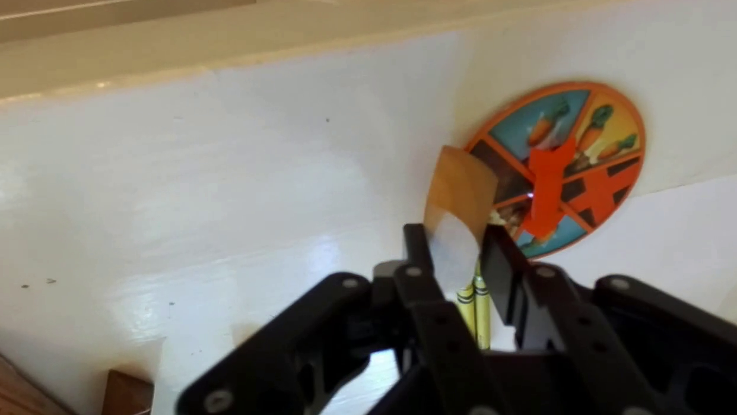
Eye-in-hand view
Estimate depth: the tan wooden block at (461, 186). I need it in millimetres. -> 161 mm
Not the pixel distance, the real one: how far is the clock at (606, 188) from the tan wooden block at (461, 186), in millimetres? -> 91 mm
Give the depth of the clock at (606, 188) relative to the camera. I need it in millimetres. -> 206 mm
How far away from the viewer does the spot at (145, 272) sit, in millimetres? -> 178 mm
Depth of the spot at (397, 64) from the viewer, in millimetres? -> 147 mm
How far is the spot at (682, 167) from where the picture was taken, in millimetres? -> 210 mm
